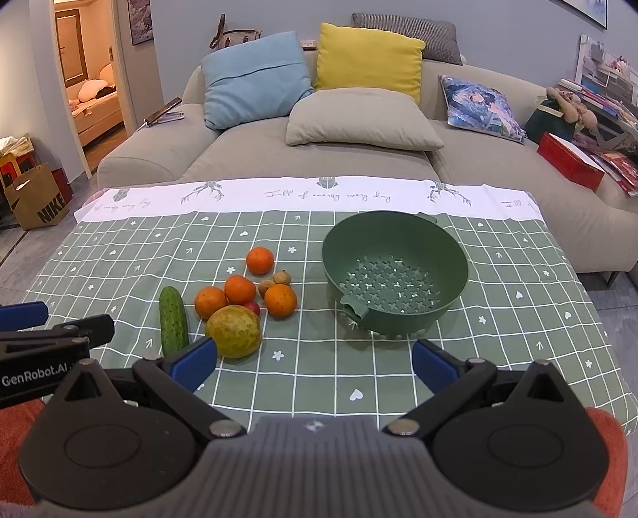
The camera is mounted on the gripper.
Work out how far the surface at column 495, row 53 is from the camera's viewpoint. No need to be exact.
about 1063 millimeters
The surface at column 359, row 134 nearer to the lens than the surface at column 187, row 266? (Y/N)
N
What's the range from the camera to the surface at column 321, row 161? No need to be exact.
about 750 millimeters
Give the range difference of the surface at column 247, row 25 relative to the surface at column 488, row 154. No need to be exact.
about 281 millimeters
Length of the straight line joining the surface at column 321, row 161 and the surface at column 187, row 266? No need to be exact.
about 441 millimeters
